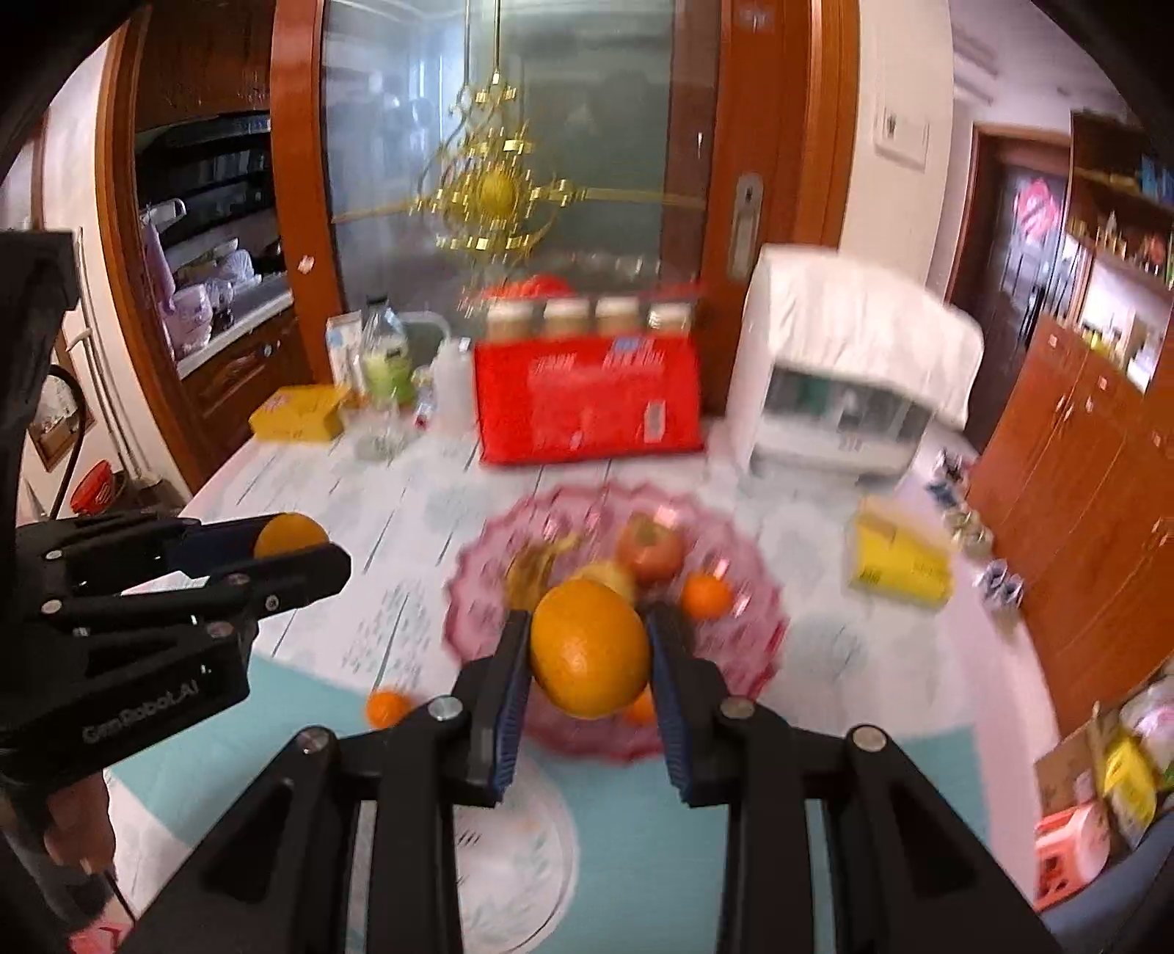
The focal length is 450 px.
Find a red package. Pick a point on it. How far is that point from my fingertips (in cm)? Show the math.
Where the fingertips would meet: pixel (592, 628), depth ≈ 12.9 cm
Red package: pixel (564, 398), depth ≈ 52.1 cm
Forward = object depth - fingertip depth = 52.1 - 12.9 = 39.2 cm
Right of the fingertips ≈ -3.0 cm
Down from the fingertips ≈ -16.2 cm
Straight-line distance = √(forward² + right² + down²) = √(39.2² + (-3.0)² + (-16.2)²) = 42.5 cm
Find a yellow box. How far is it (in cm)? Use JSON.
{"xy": [299, 412], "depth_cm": 59.8}
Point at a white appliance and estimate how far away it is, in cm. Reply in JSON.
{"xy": [850, 356], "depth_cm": 38.2}
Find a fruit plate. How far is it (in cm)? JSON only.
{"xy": [743, 641], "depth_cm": 34.1}
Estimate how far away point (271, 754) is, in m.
0.27
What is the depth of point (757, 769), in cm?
6.1
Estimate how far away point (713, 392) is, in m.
0.66
